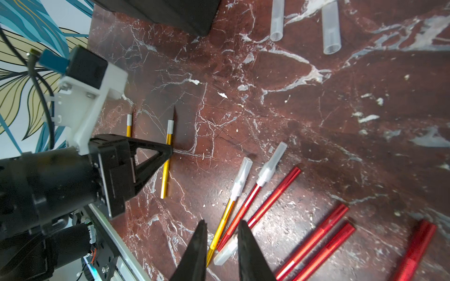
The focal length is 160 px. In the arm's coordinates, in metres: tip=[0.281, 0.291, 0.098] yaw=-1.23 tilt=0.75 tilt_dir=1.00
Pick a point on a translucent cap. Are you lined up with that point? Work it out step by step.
Translucent cap: pixel (241, 178)
Going straight down, the gripper lands at: (262, 196)
Error right in the picture ≈ -0.019 m
Error up in the picture ≈ 0.018 m
Picture right, in the arm's axes = (cos(yaw), sin(yaw)) = (cos(-1.23), sin(-1.23)) = (0.334, -0.942)
Picture up, in the arm's axes = (-sin(yaw), cos(yaw)) = (0.942, 0.334)
Move = error right × picture right + error up × picture up = -0.019 × (0.334, -0.942) + 0.018 × (0.942, 0.334) = (0.011, 0.024) m
Target = tip + move = (0.281, 0.291) + (0.011, 0.024) = (0.292, 0.315) m
Length of the move = √(0.011² + 0.024²) = 0.026 m
Lined up (within 0.02 m)? 0.026 ≥ 0.02, so no
